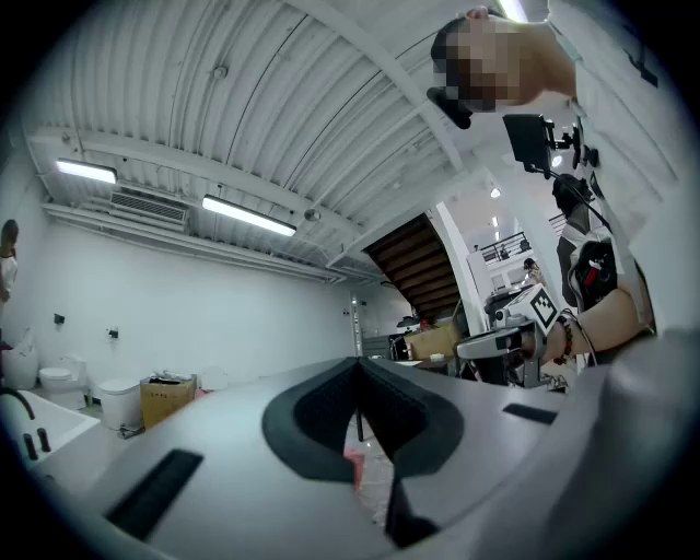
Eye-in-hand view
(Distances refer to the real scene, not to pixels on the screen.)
The vector from the spot at pixel (251,148) to the spot at pixel (223,298) has a length of 2.2 m.
Looking at the spot at pixel (409,186) and the spot at pixel (275,271), the one further back is the spot at pixel (275,271).
From the lens, the spot at pixel (435,350) is about 1.5 m away.
The direct distance between the spot at pixel (275,271) and the spot at pixel (435,350) works out to 3.0 m.
The range from the camera to the spot at pixel (251,148) is 1.3 m.
